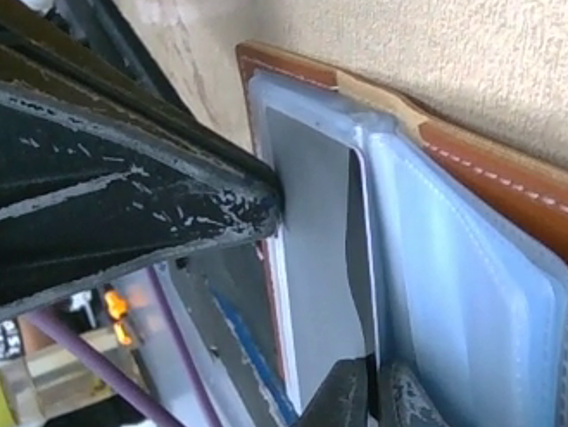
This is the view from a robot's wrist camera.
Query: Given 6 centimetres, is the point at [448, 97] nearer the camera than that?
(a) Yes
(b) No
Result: b
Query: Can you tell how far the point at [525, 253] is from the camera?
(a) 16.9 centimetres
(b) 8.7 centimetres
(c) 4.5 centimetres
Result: b
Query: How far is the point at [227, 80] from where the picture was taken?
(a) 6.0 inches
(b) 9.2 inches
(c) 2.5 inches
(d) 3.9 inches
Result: b
